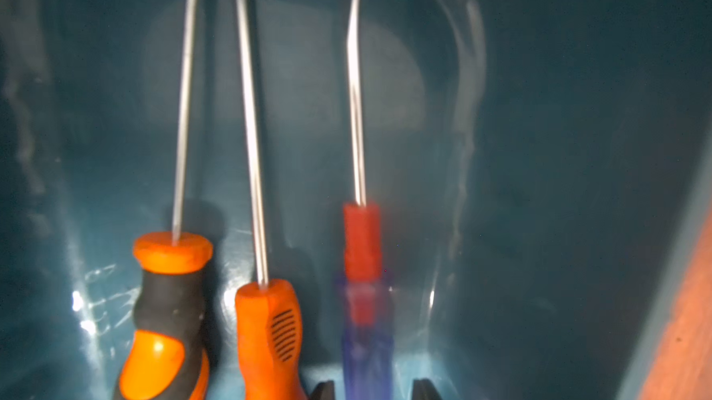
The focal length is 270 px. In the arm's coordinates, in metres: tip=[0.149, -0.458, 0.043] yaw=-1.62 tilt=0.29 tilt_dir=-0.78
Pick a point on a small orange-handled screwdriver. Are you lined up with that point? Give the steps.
Small orange-handled screwdriver: pixel (161, 387)
Going straight down, the gripper lands at: (369, 354)
Error right in the image ≈ -0.068 m
Error up in the image ≈ 0.009 m (as if seen from straight overhead; perspective puts the point's pixel below the landing spot)
Image right, in the arm's axes = (cos(yaw), sin(yaw)) = (cos(-1.62), sin(-1.62)) = (-0.049, -0.999)
Image up, in the arm's axes = (-sin(yaw), cos(yaw)) = (0.999, -0.049)
Move = error right × image right + error up × image up = -0.068 × (-0.049, -0.999) + 0.009 × (0.999, -0.049) = (0.012, 0.067) m
Target = tip + move = (0.149, -0.458) + (0.012, 0.067) = (0.161, -0.391) m
Distance to move = √(0.012² + 0.067²) = 0.068 m
Lined up (within 0.02 m)? 0.068 ≥ 0.02, so no
